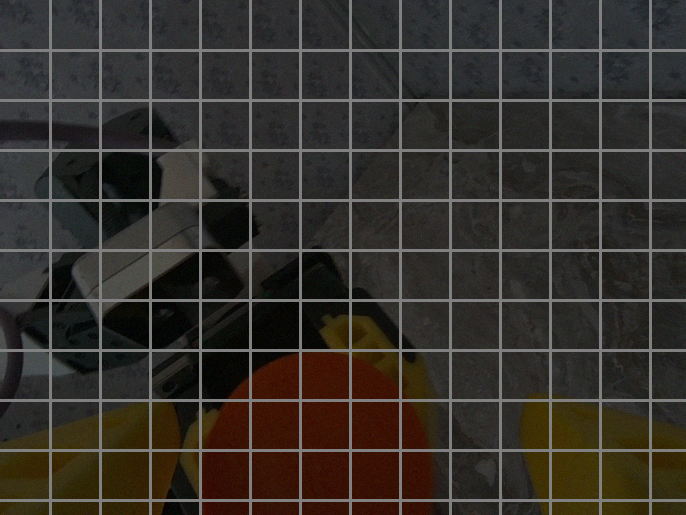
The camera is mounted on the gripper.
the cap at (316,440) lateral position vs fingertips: left 0.7 centimetres
